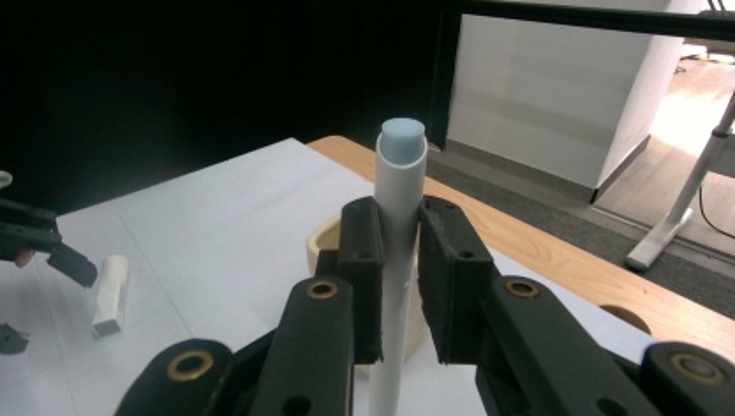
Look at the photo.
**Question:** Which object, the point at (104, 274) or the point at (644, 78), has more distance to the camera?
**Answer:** the point at (644, 78)

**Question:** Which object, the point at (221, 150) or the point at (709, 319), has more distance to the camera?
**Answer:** the point at (221, 150)

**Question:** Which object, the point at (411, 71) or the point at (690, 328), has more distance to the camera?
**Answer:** the point at (411, 71)

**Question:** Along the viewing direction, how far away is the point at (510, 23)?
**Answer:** 1.51 m

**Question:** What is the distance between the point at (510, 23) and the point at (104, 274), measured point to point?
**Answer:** 1.61 m

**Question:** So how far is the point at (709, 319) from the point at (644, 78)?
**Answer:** 1.36 m

